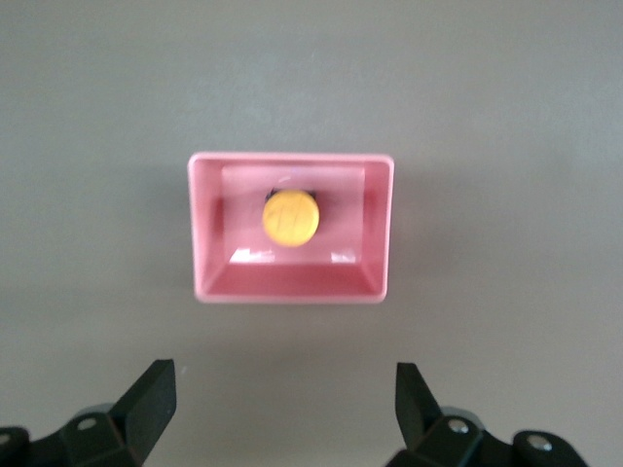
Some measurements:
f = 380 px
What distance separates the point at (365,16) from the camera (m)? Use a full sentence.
Measured from the camera, the point at (365,16) is 0.314 metres away.
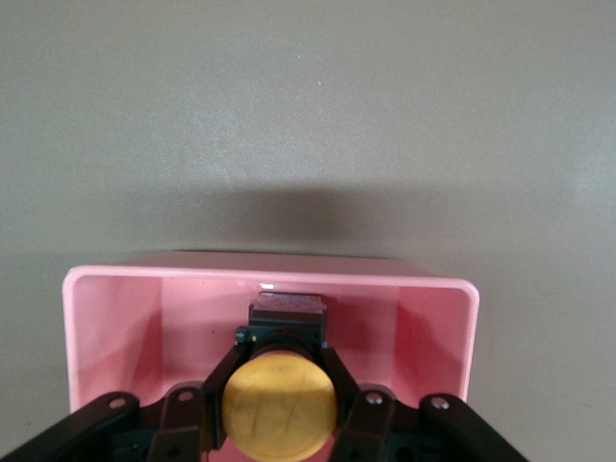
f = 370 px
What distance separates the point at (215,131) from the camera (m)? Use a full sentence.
Measured from the camera, the point at (215,131) is 0.192 metres away.
